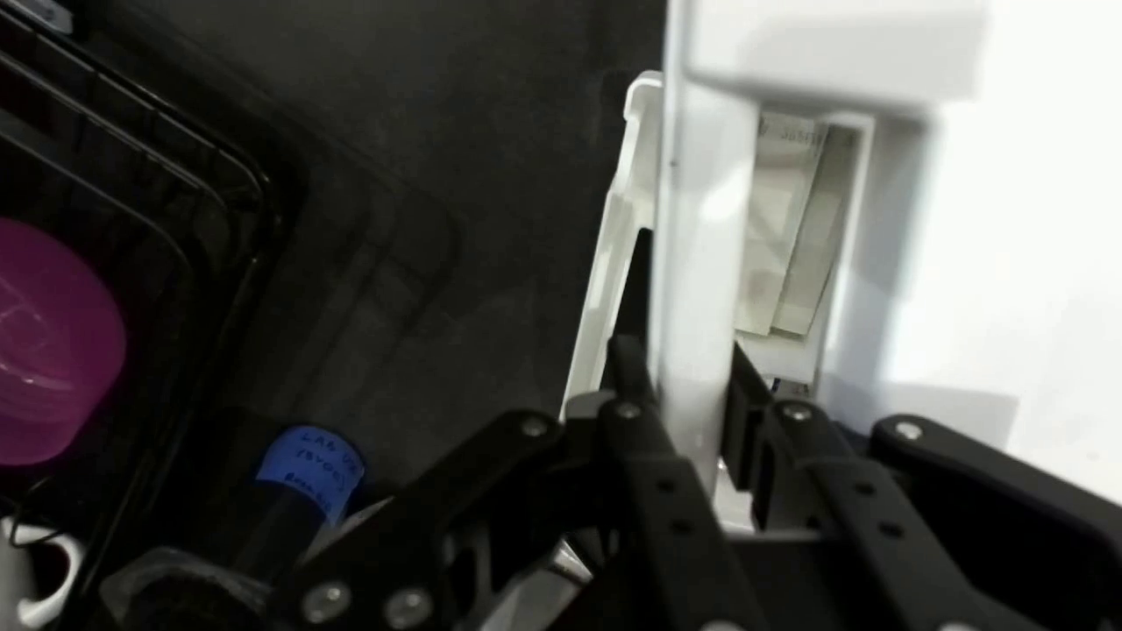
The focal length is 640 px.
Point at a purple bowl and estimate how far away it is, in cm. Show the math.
Location: (53, 342)
Endpoints: (63, 244), (63, 451)
Apparent size = 451 - 244 = 207 px
Actual size ≈ 9.4 cm
Depth = focal length · actual size / apparent size = 640 · 9.4 / 207 = 29.1 cm
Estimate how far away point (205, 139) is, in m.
0.271
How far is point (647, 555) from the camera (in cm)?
8.1
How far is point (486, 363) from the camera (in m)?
0.360
